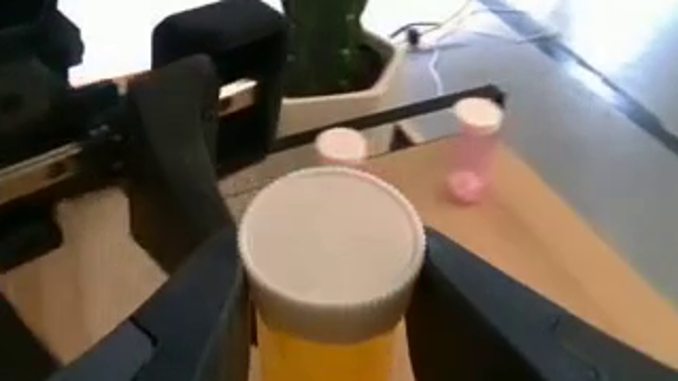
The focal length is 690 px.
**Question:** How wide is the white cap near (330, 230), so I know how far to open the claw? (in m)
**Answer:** 0.025m, roughly.

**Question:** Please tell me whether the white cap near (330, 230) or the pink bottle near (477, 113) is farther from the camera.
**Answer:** The pink bottle is further.

